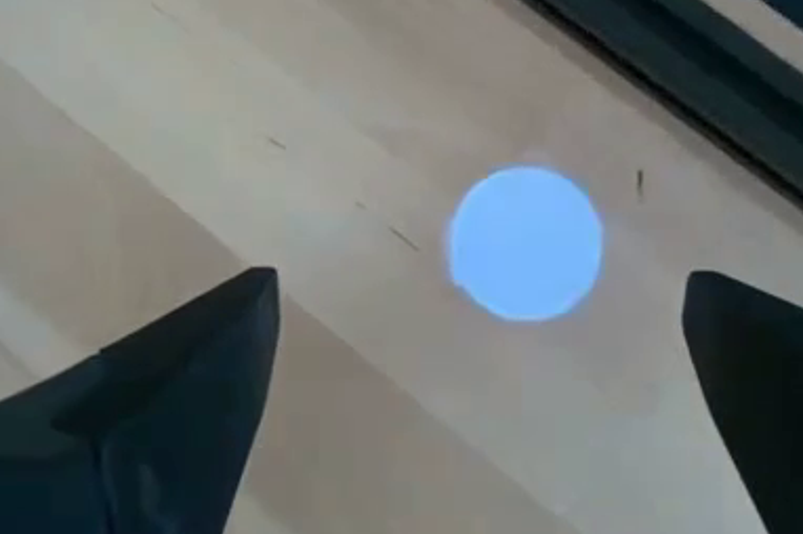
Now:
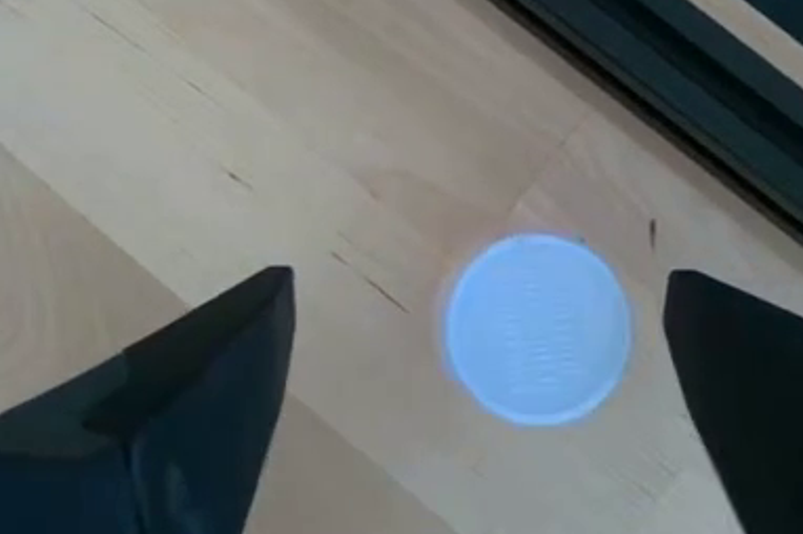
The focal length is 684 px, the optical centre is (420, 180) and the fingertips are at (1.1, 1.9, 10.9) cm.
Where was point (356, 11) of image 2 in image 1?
out of view
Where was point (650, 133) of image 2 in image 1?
[637, 93]
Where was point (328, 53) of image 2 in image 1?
[347, 28]
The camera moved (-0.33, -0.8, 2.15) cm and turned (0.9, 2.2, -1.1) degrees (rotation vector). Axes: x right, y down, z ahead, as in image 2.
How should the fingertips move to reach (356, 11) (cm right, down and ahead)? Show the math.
Same point in image 1: out of view, so can't triangulate
Estimated depth ≈ 16.1 cm
Right of the camera = (x − centre x) × depth ÷ focal length = (356 − 420) × 16.1 ÷ 684 = -1.5 cm
Down from the camera = (y − centre y) × depth ÷ focal length = (11 − 180) × 16.1 ÷ 684 = -4.0 cm
Offset = (right, down, depth) − fingertips = (-1.5, -4.0, 16.1) − (1.1, 1.9, 10.9) = (-2.6, -5.9, 5.2) cm
Between the fingers? no
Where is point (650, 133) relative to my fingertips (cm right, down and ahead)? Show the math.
Same point in image 1: (637, 93)
Lens distortion: small
With the camera's turn undone = (637, 93) rotated by (-0.9, -2.2, 1.1) degrees = (610, 109)
Parallax in x = 610 − 650 = -40 px
Pixels from centre = 610 − 420 = 190 px
Depth = (focal length × move right − pixels from centre × move ahead) ÷ parallax = (684 × (-0.33) − 190 × 2.15) ÷ (-40) = (-225.72 − 408.5) ÷ (-40) = -634.22 ÷ (-40) = 15.9 cm
Right of the camera = (x − centre x) × depth ÷ focal length = (650 − 420) × 15.9 ÷ 684 = 5.3 cm
Down from the camera = (y − centre y) × depth ÷ focal length = (133 − 180) × 15.9 ÷ 684 = -1.1 cm
Offset = (right, down, depth) − fingertips = (5.3, -1.1, 15.9) − (1.1, 1.9, 10.9) = (4.2, -3.0, 5.0) cm
Between the fingers? no
